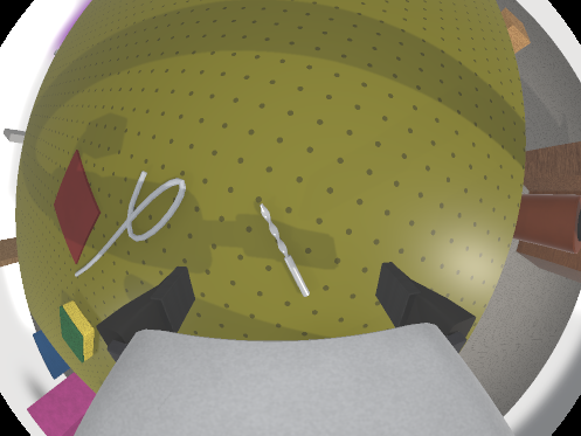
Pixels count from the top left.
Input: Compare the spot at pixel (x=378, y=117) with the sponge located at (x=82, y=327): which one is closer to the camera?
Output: the spot at pixel (x=378, y=117)
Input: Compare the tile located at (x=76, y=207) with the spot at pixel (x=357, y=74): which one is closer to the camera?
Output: the spot at pixel (x=357, y=74)
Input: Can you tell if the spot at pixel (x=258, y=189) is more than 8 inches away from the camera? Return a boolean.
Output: false
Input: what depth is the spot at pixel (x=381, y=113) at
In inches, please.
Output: 5.0 inches
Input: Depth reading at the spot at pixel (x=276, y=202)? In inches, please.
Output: 5.4 inches
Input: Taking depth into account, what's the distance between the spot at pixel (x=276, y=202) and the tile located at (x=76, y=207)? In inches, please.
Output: 9.2 inches
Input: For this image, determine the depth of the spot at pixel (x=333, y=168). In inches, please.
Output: 5.2 inches
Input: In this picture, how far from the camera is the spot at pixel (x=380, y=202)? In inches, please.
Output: 5.2 inches
